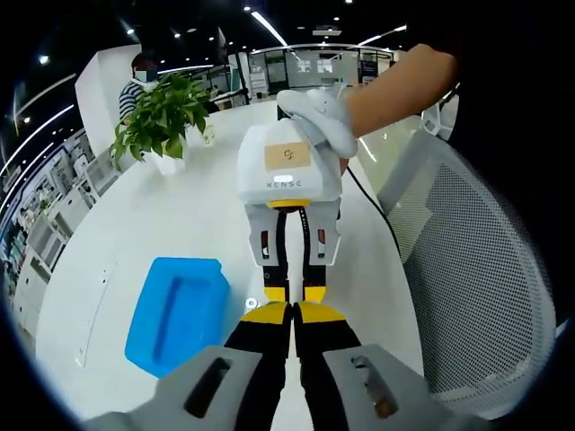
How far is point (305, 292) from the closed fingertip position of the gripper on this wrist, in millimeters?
58

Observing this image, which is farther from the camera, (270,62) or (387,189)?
(270,62)

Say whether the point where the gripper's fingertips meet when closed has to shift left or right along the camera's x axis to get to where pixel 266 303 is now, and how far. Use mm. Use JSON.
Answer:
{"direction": "left", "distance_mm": 36}

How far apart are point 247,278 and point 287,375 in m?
0.147

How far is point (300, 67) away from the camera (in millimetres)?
4545

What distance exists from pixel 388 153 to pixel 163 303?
2.821m

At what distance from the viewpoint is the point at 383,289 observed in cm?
22.0

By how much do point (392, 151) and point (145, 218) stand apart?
112.37 inches

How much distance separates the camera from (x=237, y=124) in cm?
93.5

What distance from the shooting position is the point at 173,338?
0.185 meters

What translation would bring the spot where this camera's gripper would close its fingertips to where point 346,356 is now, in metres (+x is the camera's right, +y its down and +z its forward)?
(0.016, -0.010, -0.065)

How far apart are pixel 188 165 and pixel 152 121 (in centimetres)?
23.6

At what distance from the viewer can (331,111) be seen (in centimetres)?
9.2

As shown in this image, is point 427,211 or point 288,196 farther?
point 427,211

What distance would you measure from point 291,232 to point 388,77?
274 millimetres

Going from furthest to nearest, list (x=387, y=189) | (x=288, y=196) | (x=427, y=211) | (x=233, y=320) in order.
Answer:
1. (x=387, y=189)
2. (x=427, y=211)
3. (x=233, y=320)
4. (x=288, y=196)

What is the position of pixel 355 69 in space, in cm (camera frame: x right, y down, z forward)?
(199.5, -455.6, 433.5)

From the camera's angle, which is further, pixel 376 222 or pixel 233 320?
pixel 376 222

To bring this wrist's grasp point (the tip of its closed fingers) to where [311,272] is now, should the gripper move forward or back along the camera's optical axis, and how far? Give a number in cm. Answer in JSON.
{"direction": "forward", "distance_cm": 5.4}

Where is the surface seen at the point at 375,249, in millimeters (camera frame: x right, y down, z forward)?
(131, 51, 270)

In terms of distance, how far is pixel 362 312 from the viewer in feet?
0.661

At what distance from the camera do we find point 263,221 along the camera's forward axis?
0.560 ft

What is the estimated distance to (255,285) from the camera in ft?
0.818

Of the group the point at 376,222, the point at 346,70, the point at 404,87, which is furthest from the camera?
the point at 346,70

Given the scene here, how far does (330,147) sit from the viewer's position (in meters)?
0.114

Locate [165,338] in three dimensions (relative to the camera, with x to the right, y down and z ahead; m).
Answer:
(-0.178, 0.175, 0.182)

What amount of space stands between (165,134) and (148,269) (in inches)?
15.77
